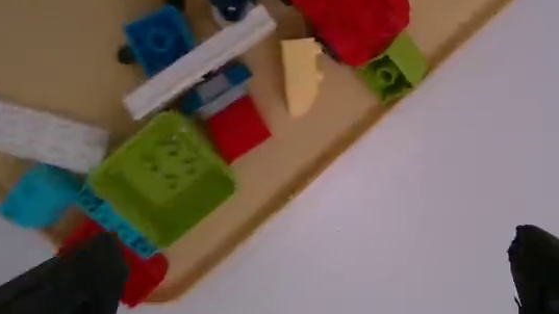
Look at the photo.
Splitting the image down the middle and listing items per half, on which half's list, right or left, does the big green block at pixel column 164, row 177 appear? Answer in JSON.
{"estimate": "left"}

Looking from the bottom of the picture upward, is the big green block at pixel column 164, row 177 seen later than the long white bar? Answer in JSON.
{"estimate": "no"}

